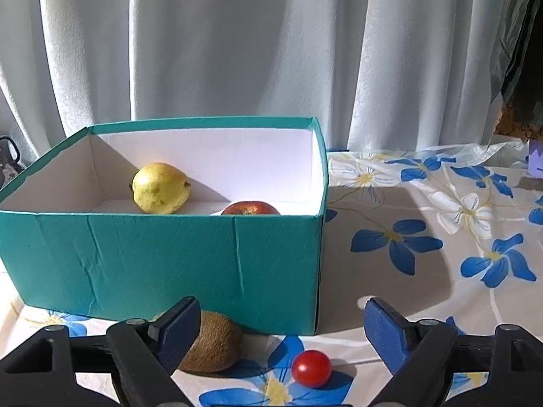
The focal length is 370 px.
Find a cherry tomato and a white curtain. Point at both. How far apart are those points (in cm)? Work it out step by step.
Cherry tomato: pixel (311, 368), depth ≈ 23.0 cm
White curtain: pixel (226, 8), depth ≈ 45.7 cm
Offset in the image plane ≈ 40.5 cm
Depth offset = 45.7 − 23.0 = 22.7 cm
Straight-line distance = √(offset in the image plane² + depth offset²) = √(40.5² + 22.7²) = 46.4 cm
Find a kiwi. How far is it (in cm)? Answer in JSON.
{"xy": [217, 348], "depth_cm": 23.1}
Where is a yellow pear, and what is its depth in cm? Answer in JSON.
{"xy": [159, 188], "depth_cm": 39.1}
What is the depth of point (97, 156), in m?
0.427
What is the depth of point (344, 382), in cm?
23.9
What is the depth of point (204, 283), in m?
0.250
